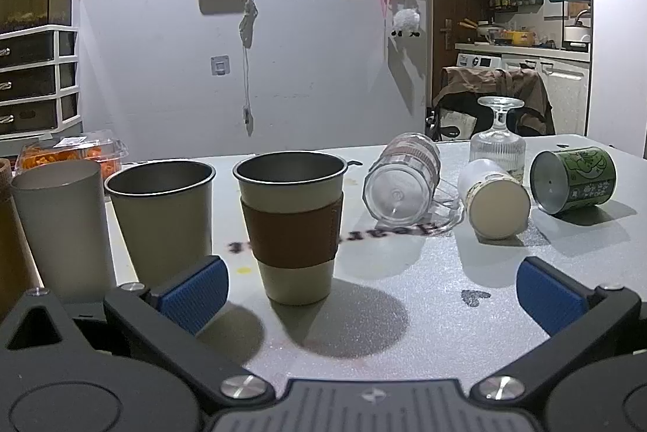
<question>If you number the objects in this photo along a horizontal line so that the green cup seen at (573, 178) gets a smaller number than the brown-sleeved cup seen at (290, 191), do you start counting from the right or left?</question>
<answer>Right</answer>
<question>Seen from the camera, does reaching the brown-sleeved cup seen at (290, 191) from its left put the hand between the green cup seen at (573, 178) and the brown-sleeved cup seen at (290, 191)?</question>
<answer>No</answer>
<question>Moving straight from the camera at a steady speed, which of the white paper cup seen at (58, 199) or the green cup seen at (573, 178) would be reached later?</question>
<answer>The green cup</answer>
